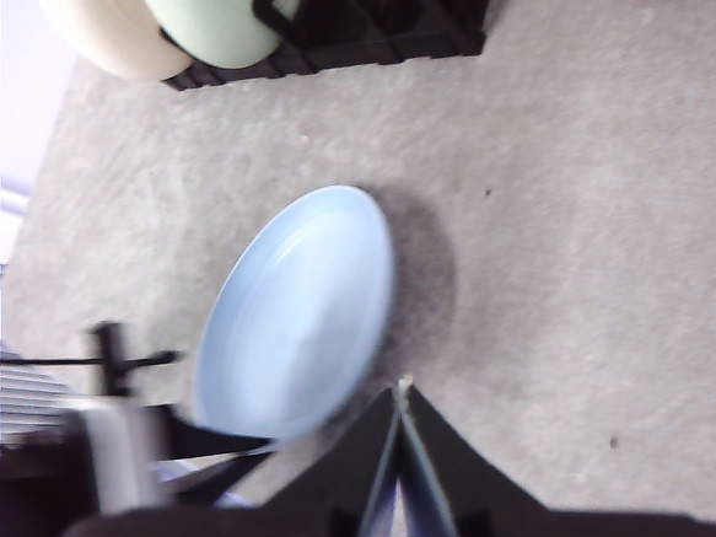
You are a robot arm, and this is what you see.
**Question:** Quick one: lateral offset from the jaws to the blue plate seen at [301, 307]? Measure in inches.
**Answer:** 3.1 inches left.

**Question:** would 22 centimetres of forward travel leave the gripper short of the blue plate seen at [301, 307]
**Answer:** Yep.

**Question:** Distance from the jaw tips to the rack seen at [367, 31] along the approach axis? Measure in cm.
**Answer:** 34.2 centimetres.

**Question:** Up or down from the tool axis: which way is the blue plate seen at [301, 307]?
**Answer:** Down.

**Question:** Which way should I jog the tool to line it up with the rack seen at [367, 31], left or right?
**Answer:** Left.

